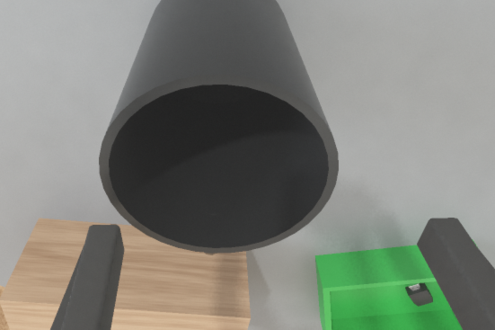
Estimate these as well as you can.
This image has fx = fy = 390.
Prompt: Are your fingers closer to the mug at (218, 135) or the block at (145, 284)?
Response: the mug

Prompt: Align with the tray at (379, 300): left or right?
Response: right

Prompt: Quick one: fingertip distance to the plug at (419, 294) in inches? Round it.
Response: 10 inches

